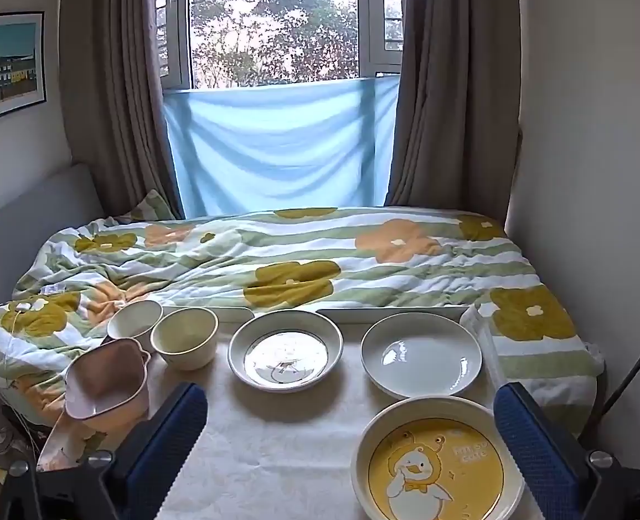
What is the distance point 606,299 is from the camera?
778 mm

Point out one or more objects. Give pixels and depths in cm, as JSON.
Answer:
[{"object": "table", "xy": [266, 471], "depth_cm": 35.5}]

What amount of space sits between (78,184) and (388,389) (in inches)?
75.29

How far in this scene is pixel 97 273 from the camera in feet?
3.646

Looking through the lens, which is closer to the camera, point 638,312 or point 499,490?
point 499,490

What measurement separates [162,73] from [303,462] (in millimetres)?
1983

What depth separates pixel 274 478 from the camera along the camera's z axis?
34.6cm

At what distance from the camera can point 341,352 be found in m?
0.501

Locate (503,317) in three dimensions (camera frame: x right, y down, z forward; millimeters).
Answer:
(514, 156, 846)

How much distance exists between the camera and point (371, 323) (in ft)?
1.928

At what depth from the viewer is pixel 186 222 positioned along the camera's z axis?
1.598m

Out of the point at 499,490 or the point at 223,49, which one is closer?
the point at 499,490

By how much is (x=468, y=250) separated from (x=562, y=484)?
1248 mm

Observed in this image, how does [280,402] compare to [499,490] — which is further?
[280,402]

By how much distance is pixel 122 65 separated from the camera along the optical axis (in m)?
1.389

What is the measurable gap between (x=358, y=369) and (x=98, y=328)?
88.1cm

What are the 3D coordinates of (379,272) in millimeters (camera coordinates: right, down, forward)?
(195, 41, 1104)

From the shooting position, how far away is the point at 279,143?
5.811 feet
